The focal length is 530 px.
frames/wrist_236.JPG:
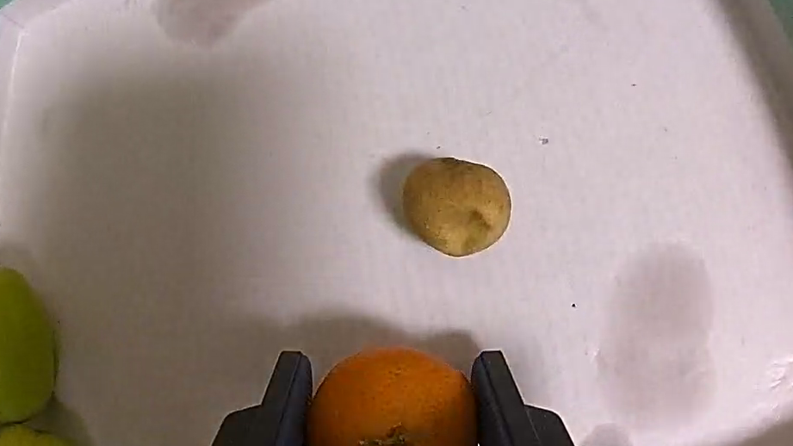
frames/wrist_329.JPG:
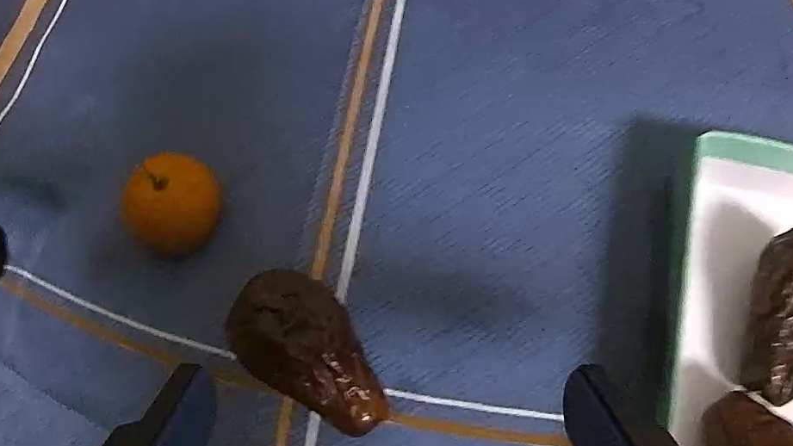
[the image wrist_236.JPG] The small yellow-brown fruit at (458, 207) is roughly 0.027 m across.
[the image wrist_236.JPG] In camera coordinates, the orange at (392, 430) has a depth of 0.100 m.
